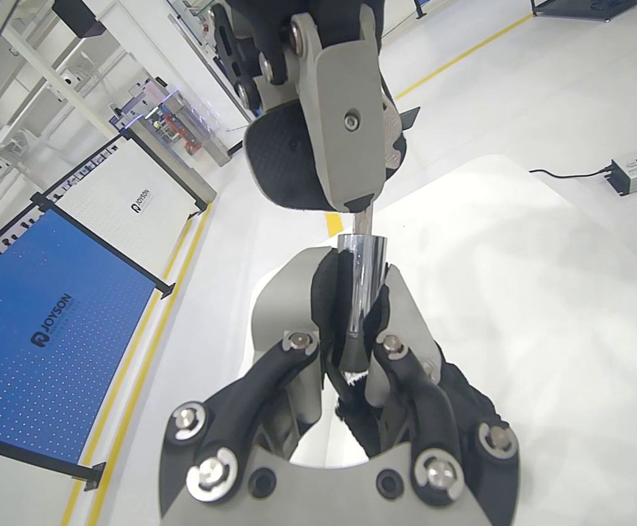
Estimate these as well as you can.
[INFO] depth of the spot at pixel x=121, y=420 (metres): 1.8
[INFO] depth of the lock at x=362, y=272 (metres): 0.1
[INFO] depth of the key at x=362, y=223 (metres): 0.1
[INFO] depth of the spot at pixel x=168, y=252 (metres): 3.1
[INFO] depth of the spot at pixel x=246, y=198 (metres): 3.2
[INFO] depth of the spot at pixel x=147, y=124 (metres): 3.5
